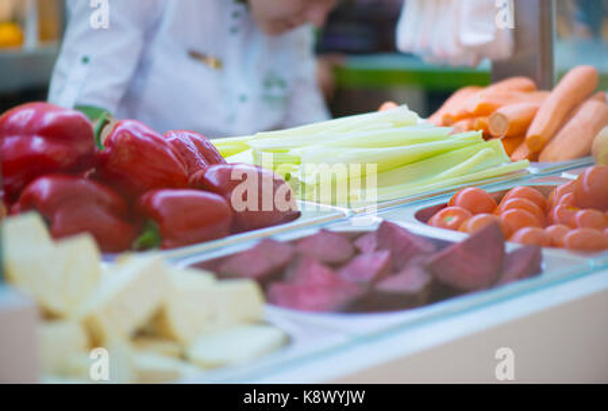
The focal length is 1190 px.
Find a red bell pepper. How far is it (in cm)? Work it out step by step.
Pixel: (80, 210)
Opposite edges: (26, 188), (135, 233)
Size in pixels = √((135 − 26)² + (233 − 188)²) = 118 px
Actual size ≈ 8.1 cm
Distance from the camera = focal length × actual size ÷ size in pixels = 1190 × 8.1 ÷ 118 = 81.7 cm
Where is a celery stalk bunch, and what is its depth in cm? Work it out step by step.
Pixel: (370, 157)
Opposite edges: (222, 154), (527, 162)
Size in pixels = √((527 − 222)² + (162 − 154)²) = 305 px
Actual size ≈ 28.9 cm
Distance from the camera = focal length × actual size ÷ size in pixels = 1190 × 28.9 ÷ 305 = 112.8 cm
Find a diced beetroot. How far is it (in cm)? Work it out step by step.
Pixel: (314, 296)
Opposite edges: (268, 296), (360, 296)
Size in pixels = 360 − 268 = 92 px
Actual size ≈ 5.8 cm
Distance from the camera = focal length × actual size ÷ size in pixels = 1190 × 5.8 ÷ 92 = 75.0 cm
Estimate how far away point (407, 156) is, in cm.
112.7
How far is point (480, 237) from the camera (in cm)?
81.8
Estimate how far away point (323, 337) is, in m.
0.72
